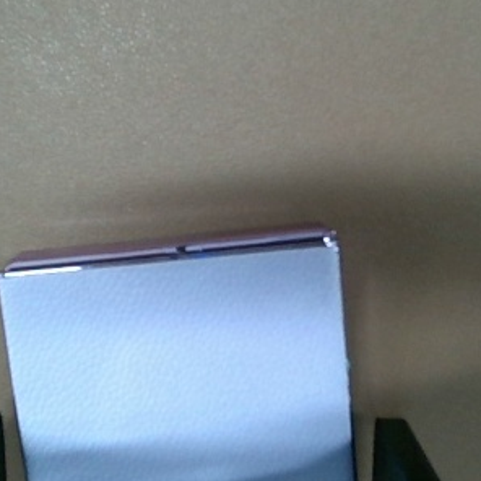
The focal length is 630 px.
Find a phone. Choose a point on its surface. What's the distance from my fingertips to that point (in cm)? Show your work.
Where the fingertips would meet: at (195, 432), depth ≈ 16.4 cm
Phone: at (181, 405), depth ≈ 13.2 cm
Forward = object depth - fingertip depth = 13.2 - 16.4 = -3.2 cm
Right of the fingertips ≈ -0.1 cm
Down from the fingertips ≈ -1.7 cm
Distance = sqrt(forward^2 + right^2 + down^2) = sqrt((-3.2)^2 + (-0.1)^2 + (-1.7)^2) = 3.6 cm
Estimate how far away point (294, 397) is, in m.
0.132
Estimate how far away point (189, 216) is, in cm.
14.7
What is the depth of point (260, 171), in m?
0.146
